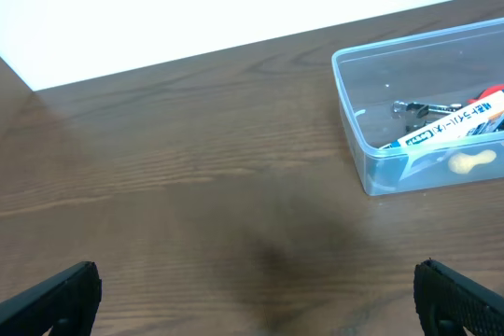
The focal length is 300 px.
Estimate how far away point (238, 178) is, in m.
0.43
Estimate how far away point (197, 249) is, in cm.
37.4
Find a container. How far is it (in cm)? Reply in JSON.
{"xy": [436, 66], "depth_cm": 42.2}
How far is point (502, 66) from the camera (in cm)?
42.6
